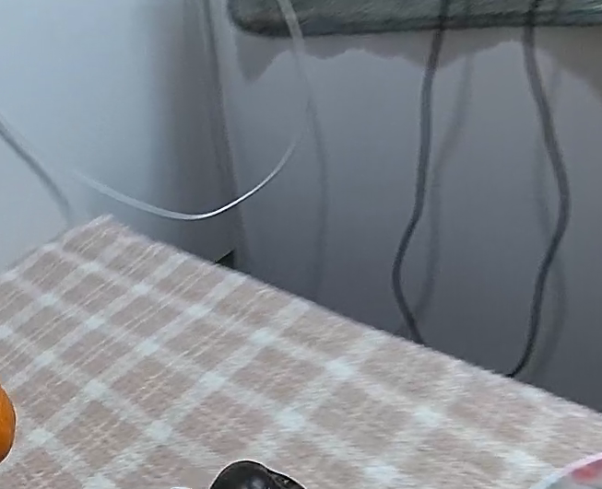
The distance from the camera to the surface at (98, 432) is 9.7 inches.
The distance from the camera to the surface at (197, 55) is 20.0 inches.
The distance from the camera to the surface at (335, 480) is 8.6 inches.
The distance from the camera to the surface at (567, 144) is 14.4 inches.
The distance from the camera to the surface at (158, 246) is 15.2 inches.
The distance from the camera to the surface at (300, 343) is 11.4 inches.
